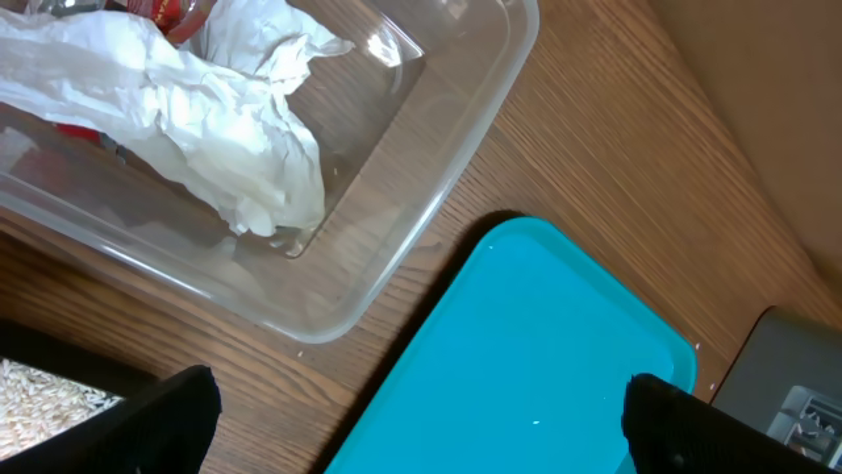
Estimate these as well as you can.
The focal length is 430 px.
the teal tray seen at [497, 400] sideways correction: 63 mm right
the teal tray vertical alignment error from the gripper's centerline, hand camera: 199 mm down
forward gap from fingertips along the gripper's axis to the teal tray: 183 mm
